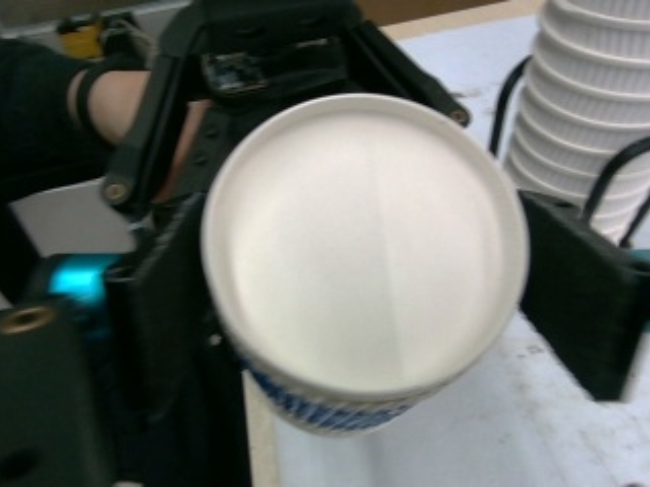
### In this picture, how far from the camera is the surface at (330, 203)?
86 millimetres

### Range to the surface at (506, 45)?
504 millimetres

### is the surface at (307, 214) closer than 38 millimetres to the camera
no

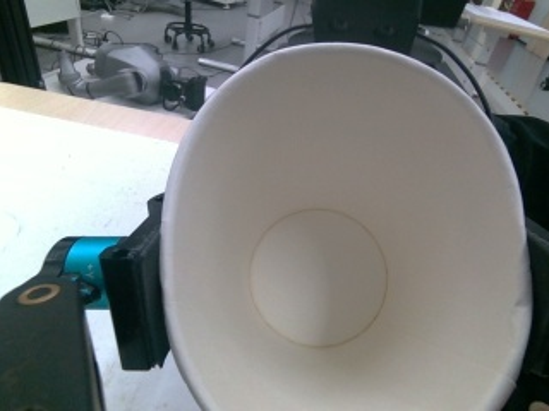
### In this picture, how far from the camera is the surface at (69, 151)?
472 millimetres

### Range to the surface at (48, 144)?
477 millimetres

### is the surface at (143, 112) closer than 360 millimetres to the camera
no

